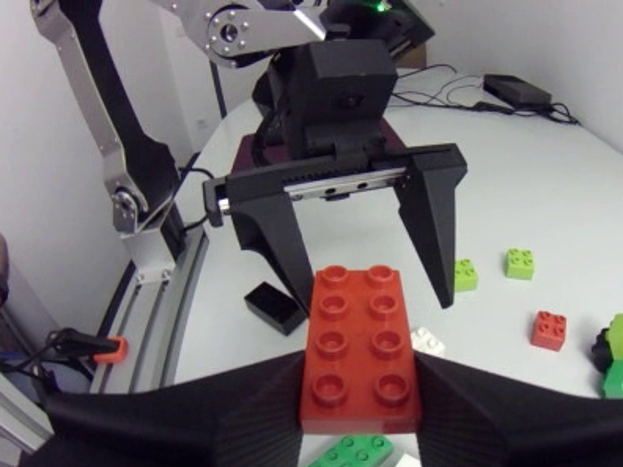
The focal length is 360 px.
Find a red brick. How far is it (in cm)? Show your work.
Location: (359, 346)
Edges: (305, 349), (412, 349)
Size in the image = 412 − 305 = 107 px
Actual size ≈ 3.1 cm
Distance = focal length × actual size / size in the image = 360 × 3.1 / 107 = 10.4 cm
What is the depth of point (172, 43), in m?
2.006
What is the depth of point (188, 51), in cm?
208.2
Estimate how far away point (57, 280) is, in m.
1.019
